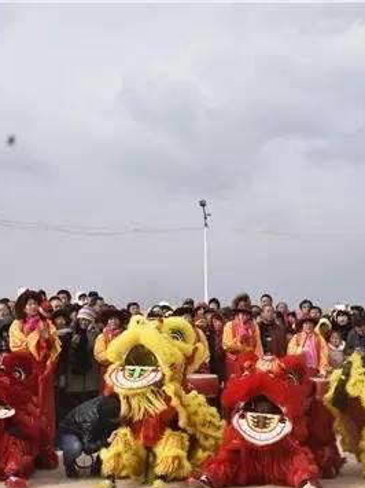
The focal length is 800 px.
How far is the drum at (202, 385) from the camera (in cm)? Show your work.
Edge pixels: (188, 385), (220, 385)
Actual size ≈ 32.6 cm
Apparent size = 220 − 188 = 32 px
Distance = focal length × actual size ÷ apparent size = 800 × 32.6 ÷ 32 = 815.0 cm
